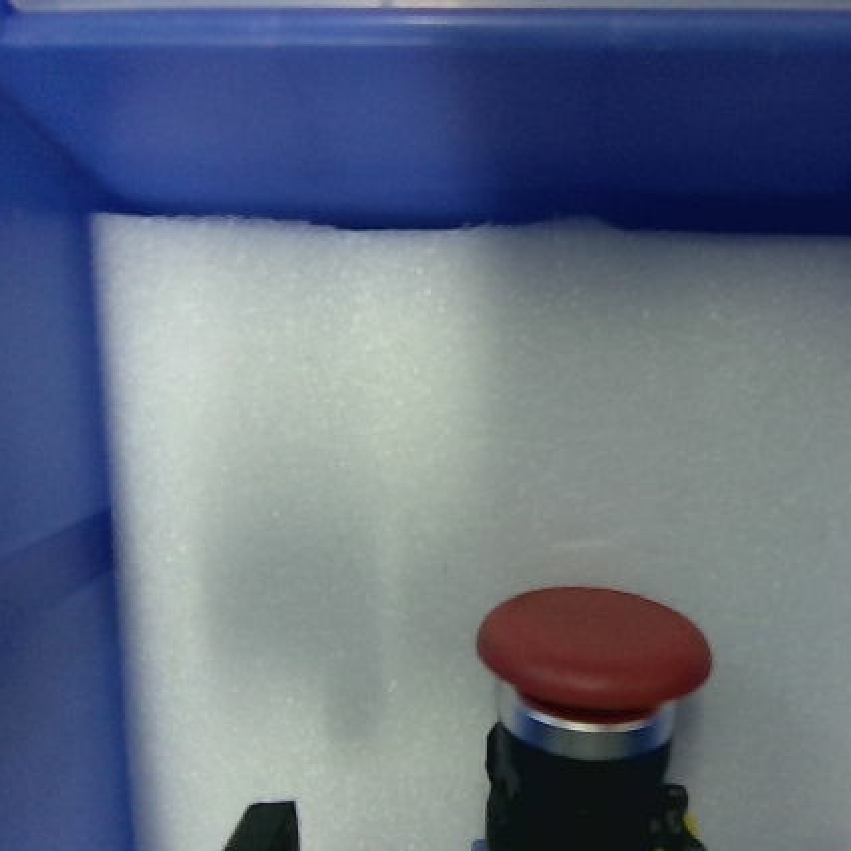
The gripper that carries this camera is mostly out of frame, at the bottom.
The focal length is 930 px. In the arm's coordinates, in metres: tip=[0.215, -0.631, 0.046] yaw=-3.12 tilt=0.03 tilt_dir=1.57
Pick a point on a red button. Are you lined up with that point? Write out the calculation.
Red button: pixel (580, 648)
Where the gripper would land: (588, 821)
Gap right in the image ~ -0.001 m
Gap up in the image ~ 0.033 m
Image right, in the arm's axes = (cos(yaw), sin(yaw)) = (cos(-3.12), sin(-3.12)) = (-1.000, -0.022)
Image up, in the arm's axes = (-sin(yaw), cos(yaw)) = (0.022, -1.000)
Move = gap right * image right + gap up * image up = -0.001 * (-1.000, -0.022) + 0.033 * (0.022, -1.000) = (0.002, -0.033) m
Target = tip + move = (0.215, -0.631) + (0.002, -0.033) = (0.217, -0.664) m
Length of the move = sqrt(0.002**2 + (-0.033)**2) = 0.033 m
Lined up (within 0.02 m)? 0.033 >= 0.02, so no
